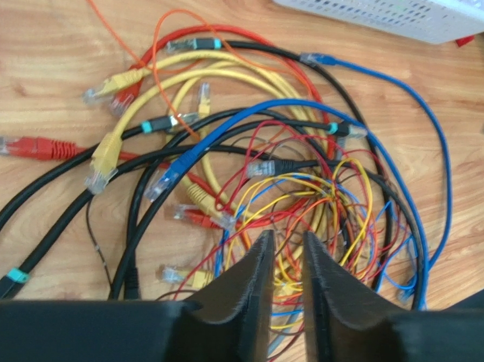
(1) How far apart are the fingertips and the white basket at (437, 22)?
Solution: approx 37.3 centimeters
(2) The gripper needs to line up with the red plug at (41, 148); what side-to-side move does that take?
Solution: About 15.6 centimeters left.
